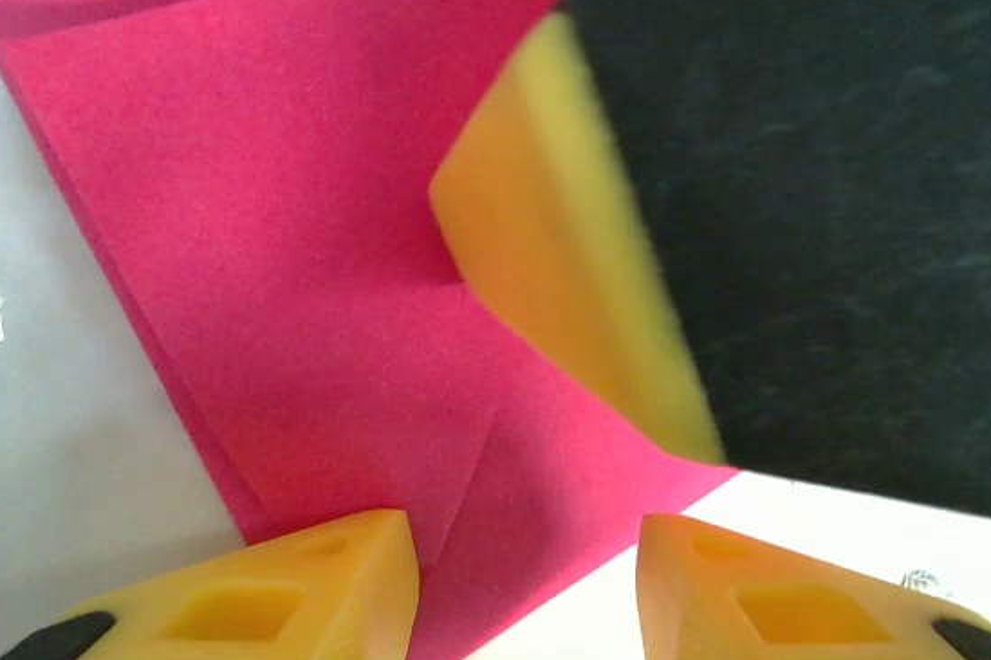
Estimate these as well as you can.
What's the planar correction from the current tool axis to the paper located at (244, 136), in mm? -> 31 millimeters left, then 52 millimeters up.
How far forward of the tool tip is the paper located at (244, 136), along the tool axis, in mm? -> 9 millimeters.
